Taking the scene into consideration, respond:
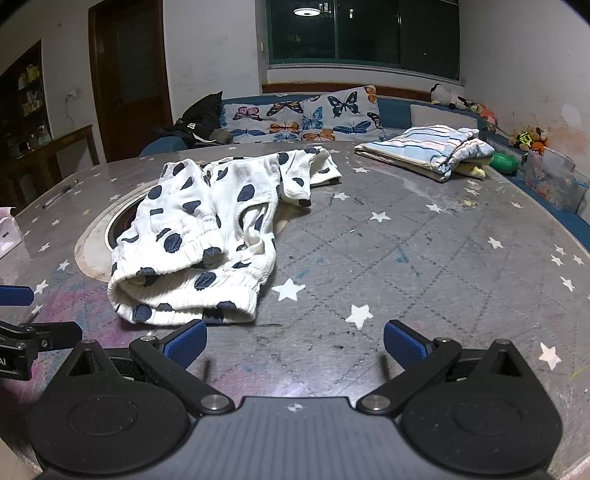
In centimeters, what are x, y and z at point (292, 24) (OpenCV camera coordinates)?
(-1.9, -229.0, 199.8)

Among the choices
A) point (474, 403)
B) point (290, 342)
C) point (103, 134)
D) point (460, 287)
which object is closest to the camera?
point (474, 403)

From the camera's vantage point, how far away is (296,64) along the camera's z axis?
2168mm

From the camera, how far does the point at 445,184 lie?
393mm

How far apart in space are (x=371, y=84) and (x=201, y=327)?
2783 mm

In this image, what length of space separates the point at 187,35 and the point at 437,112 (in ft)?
6.778

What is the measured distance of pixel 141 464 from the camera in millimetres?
33

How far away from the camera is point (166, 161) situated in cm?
55.8

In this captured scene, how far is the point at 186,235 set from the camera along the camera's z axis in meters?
0.214

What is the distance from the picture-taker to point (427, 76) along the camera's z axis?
2102mm

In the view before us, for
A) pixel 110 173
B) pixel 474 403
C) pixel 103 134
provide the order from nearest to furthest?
pixel 474 403 < pixel 110 173 < pixel 103 134

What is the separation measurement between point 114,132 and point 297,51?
199.4 centimetres

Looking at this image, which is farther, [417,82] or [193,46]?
[417,82]

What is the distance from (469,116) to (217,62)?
6.724ft

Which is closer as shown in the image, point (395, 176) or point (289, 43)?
point (395, 176)

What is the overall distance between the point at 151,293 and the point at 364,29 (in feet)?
9.941

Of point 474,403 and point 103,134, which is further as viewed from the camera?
point 103,134

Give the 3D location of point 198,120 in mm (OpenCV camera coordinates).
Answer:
(-700, -983, 1737)

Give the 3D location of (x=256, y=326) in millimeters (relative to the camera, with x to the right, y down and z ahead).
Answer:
(-26, 49, 184)

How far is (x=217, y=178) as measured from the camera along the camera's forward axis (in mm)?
285

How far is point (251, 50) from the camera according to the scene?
65.94 inches

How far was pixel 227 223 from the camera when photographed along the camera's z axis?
254 mm

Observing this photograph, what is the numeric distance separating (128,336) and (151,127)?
2.592m
